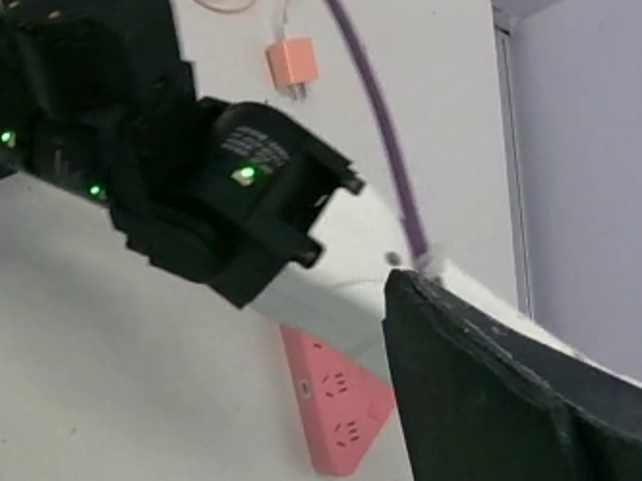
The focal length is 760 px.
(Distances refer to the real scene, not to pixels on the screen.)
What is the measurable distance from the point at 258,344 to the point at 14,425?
0.22m

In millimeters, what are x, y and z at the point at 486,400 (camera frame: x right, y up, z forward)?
(21, -21, 103)

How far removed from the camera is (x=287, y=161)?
1.095ft

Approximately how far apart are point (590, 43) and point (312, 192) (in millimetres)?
796

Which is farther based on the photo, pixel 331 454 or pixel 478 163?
pixel 478 163

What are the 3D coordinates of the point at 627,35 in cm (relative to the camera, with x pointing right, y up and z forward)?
(37.1, 25.3, 97.8)

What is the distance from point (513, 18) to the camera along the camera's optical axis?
3.565 feet

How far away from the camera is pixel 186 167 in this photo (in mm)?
329

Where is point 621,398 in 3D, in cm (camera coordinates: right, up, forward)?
(3.4, -1.8, 9.3)

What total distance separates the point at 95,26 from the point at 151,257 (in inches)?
4.10

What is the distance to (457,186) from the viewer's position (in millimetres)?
899

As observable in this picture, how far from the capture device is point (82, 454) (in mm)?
532

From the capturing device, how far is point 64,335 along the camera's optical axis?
539 mm

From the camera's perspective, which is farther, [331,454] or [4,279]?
[331,454]

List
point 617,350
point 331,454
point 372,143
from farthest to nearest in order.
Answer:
point 617,350
point 372,143
point 331,454

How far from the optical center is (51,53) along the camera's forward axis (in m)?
0.29

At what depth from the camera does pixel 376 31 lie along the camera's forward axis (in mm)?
859

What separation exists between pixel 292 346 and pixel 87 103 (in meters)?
0.39

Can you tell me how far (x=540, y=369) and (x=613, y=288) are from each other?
2.924 ft

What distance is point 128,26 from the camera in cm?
28.5

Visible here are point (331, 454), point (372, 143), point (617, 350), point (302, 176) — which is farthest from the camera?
point (617, 350)

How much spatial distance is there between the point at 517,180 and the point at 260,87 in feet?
1.40

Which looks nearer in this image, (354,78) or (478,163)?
(354,78)
